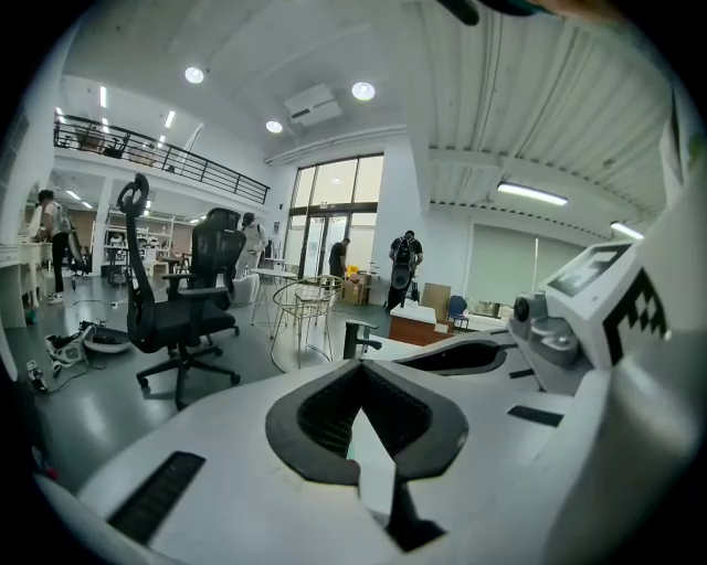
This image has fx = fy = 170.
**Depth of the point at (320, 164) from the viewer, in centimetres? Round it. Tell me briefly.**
In camera coordinates, the point at (320, 164) has a depth of 505cm.

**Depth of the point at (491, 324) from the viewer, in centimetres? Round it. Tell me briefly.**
In camera coordinates, the point at (491, 324) has a depth of 308cm.

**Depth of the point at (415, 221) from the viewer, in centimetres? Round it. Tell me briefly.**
In camera coordinates, the point at (415, 221) has a depth of 369cm.

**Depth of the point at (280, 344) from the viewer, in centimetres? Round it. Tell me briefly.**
In camera coordinates, the point at (280, 344) has a depth of 146cm.

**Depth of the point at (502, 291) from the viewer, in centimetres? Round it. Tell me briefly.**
In camera coordinates, the point at (502, 291) has a depth of 312cm.

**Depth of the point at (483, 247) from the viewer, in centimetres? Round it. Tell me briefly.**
In camera coordinates, the point at (483, 247) has a depth of 324cm.

